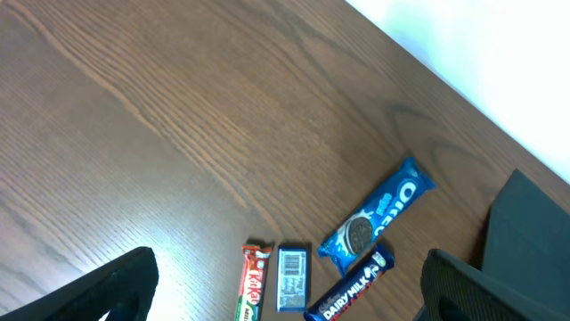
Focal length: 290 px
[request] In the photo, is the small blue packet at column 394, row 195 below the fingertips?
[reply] No.
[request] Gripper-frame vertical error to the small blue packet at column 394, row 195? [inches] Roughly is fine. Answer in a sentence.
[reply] The TCP, moving up or down in the gripper's frame to center on the small blue packet at column 394, row 195, needs to go 5 in down.
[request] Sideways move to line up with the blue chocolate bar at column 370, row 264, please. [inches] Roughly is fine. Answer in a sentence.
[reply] The lateral shift required before the jaws line up with the blue chocolate bar at column 370, row 264 is 4 in right.
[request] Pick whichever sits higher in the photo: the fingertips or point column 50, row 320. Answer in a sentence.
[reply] The fingertips are higher in the photo.
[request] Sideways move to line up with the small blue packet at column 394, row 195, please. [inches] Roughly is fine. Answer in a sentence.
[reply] The lateral shift required before the jaws line up with the small blue packet at column 394, row 195 is 6 in right.
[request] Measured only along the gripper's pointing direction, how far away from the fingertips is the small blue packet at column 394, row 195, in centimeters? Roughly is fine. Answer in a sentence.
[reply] The along-axis distance from the fingertips to the small blue packet at column 394, row 195 works out to 25 cm.
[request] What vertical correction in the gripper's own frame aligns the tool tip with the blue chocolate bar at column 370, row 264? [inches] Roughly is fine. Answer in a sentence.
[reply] For the arm to point straight at the blue chocolate bar at column 370, row 264, its up/down shift in the tool frame is 9 in down.
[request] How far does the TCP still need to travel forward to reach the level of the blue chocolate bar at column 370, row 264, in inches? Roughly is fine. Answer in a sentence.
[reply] Ignoring sideways offset, the blue chocolate bar at column 370, row 264 is ahead of the fingertips along the approach axis by 9 in.
